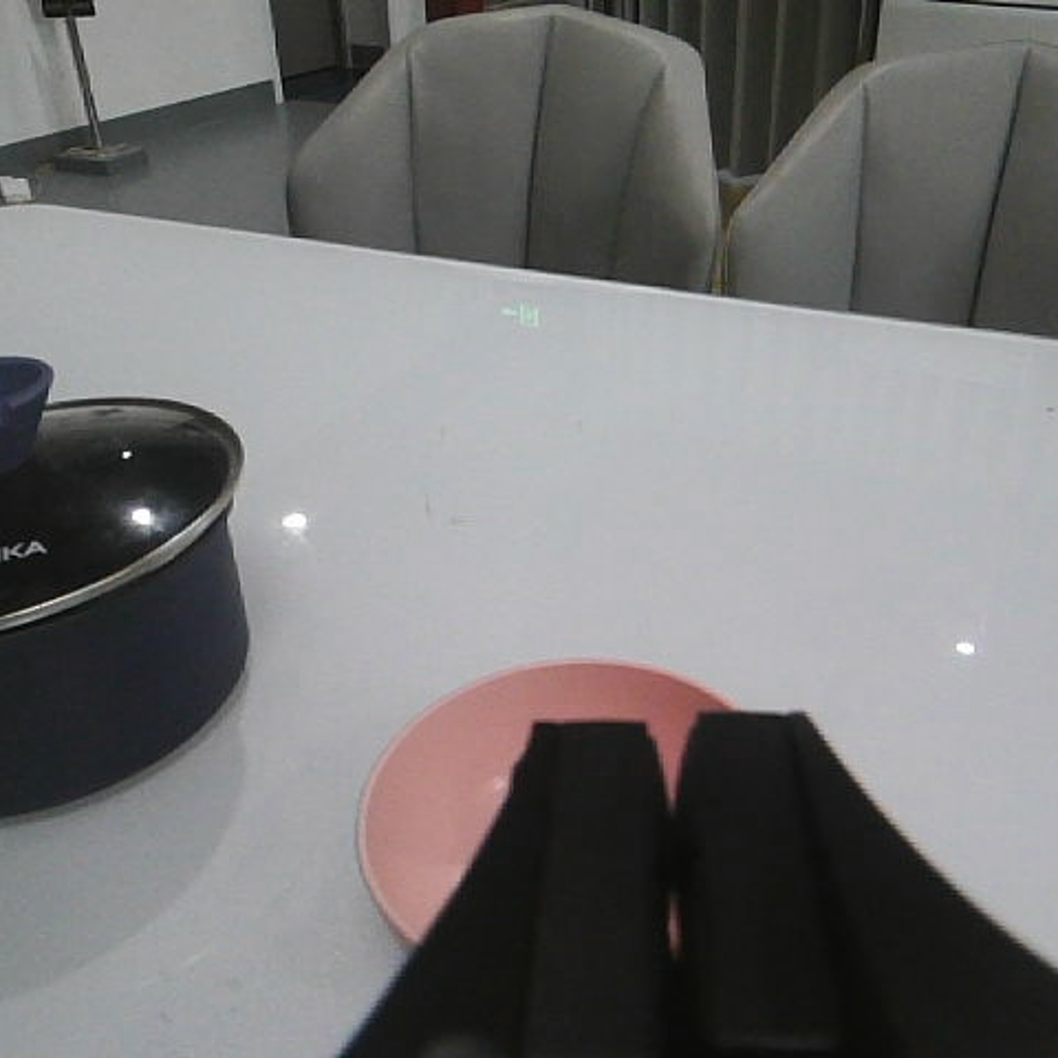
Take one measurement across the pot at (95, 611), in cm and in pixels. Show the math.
Physical span ≈ 16.8 cm
Edge pixels: (98, 402), (98, 790)
Apparent span = 790 − 402 = 388 px
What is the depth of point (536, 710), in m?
0.41
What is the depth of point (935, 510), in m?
0.62
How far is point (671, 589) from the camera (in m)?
0.55
